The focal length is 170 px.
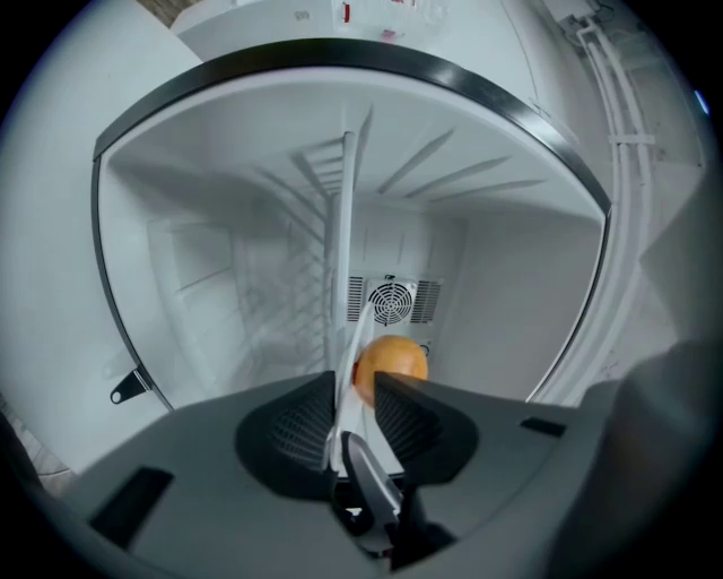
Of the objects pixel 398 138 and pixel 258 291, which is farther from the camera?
pixel 258 291

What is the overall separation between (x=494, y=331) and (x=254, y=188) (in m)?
0.394

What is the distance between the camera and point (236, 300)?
0.232 m

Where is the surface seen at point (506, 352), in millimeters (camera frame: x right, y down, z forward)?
(202, 86, 186)

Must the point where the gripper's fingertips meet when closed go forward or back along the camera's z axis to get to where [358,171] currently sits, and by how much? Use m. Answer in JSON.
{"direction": "forward", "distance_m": 0.026}

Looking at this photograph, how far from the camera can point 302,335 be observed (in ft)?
1.039

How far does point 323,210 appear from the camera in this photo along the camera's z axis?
24.2 centimetres

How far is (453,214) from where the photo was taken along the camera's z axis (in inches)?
10.02

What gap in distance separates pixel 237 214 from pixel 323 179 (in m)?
0.147

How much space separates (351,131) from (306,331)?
1.018 ft

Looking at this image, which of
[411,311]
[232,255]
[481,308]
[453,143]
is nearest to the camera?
[453,143]

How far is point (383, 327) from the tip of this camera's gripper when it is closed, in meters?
0.216

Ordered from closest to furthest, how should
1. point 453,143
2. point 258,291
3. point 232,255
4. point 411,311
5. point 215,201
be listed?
point 453,143 → point 215,201 → point 232,255 → point 258,291 → point 411,311

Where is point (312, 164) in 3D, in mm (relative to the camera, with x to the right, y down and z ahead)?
(-40, -104, 120)

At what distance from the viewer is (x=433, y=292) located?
0.307 metres

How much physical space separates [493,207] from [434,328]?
24.7 cm

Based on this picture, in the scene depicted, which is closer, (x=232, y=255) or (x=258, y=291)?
(x=232, y=255)

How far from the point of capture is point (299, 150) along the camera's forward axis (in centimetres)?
9.5

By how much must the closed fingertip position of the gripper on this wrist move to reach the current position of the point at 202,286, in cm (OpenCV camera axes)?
(-19.4, -5.7, 4.9)

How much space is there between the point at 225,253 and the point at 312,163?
17.5 centimetres

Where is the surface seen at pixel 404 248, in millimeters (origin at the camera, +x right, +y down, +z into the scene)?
(74, -70, 275)

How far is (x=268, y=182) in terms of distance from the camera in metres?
0.165

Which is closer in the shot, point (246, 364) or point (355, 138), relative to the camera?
point (355, 138)

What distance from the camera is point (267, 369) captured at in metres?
0.319

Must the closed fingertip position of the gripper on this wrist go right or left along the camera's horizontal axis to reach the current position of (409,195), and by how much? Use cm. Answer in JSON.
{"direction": "right", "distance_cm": 5.7}

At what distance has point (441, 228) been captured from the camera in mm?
266

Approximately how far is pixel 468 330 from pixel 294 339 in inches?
12.90
